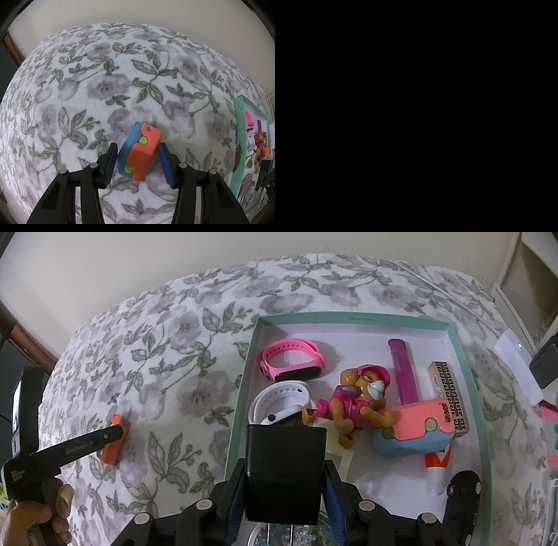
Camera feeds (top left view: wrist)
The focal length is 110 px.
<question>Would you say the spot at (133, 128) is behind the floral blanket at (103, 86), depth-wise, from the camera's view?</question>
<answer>no</answer>
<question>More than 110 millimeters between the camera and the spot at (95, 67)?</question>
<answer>yes</answer>
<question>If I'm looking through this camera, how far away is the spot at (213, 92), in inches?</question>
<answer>6.9</answer>
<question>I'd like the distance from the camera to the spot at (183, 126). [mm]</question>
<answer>151</answer>
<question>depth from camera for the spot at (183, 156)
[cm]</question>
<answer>13.7</answer>
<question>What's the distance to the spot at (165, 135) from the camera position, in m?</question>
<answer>0.146</answer>
